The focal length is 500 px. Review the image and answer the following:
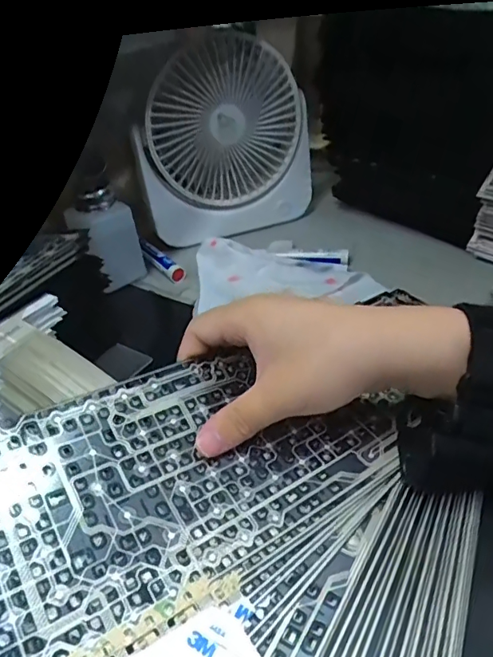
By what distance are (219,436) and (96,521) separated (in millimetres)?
75

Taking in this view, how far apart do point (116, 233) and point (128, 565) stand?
0.34 metres

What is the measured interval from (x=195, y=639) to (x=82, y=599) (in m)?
0.05

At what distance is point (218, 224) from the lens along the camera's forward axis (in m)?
0.57

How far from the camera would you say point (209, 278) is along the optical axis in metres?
0.47

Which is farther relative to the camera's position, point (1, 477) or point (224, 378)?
point (224, 378)

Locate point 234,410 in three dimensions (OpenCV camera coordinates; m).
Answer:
(-0.007, 0.045, 0.278)

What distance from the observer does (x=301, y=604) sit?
230mm

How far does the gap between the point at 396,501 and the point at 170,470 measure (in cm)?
12.3

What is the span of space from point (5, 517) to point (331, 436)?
0.18 meters

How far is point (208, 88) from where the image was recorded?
502mm

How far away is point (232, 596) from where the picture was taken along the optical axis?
0.23 metres

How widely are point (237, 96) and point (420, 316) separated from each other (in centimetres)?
34.0

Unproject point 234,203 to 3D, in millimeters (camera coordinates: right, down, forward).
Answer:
(-13, -141, 567)

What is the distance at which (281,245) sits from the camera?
20.86 inches

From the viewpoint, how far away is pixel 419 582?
0.24m

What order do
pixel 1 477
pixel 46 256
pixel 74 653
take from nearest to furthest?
pixel 74 653
pixel 1 477
pixel 46 256

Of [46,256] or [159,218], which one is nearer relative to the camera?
[46,256]

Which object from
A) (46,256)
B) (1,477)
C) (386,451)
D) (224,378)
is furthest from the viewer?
(46,256)

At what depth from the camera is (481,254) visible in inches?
14.96

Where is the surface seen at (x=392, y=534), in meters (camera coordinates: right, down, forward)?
(0.075, 0.106, 0.259)

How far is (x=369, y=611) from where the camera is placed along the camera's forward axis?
0.755ft

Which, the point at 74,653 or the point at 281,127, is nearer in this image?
the point at 74,653
